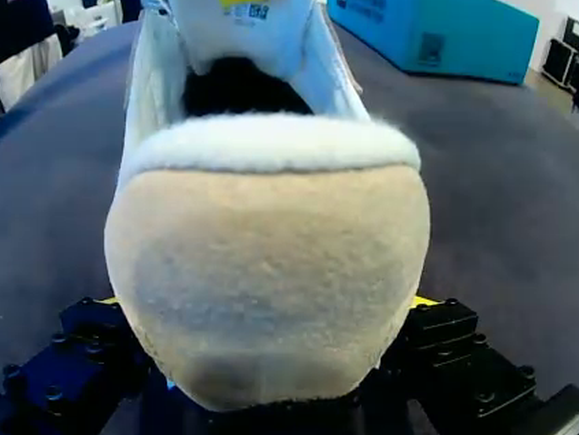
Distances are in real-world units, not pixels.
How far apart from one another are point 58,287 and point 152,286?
14.4cm

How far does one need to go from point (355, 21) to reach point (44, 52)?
1204mm

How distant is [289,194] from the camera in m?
0.048

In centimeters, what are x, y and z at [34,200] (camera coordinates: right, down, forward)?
(-21.2, -0.6, 17.1)

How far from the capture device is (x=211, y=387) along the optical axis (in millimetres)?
57

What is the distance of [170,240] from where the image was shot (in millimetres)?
47

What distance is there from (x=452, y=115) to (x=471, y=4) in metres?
0.187

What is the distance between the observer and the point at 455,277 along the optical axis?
0.484 ft

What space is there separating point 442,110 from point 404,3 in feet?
0.517

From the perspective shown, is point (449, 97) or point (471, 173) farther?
point (449, 97)

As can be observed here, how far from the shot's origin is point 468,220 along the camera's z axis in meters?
0.174

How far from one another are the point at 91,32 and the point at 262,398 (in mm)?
4478

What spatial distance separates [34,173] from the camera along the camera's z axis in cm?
19.3

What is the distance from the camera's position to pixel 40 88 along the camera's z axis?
0.333m

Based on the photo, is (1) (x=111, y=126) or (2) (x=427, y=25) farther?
(2) (x=427, y=25)

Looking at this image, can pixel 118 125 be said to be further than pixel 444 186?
Yes

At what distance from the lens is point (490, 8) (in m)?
0.255

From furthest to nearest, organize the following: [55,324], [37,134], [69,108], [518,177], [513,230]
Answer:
[69,108]
[37,134]
[518,177]
[513,230]
[55,324]

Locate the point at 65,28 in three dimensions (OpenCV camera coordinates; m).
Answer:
(-2.481, -2.015, 1.919)

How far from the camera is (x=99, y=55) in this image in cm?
41.1

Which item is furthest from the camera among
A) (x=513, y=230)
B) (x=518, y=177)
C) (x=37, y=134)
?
(x=37, y=134)

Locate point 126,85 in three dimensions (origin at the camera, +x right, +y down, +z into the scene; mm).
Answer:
(-212, -167, 302)

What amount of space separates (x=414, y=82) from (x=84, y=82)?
478 millimetres
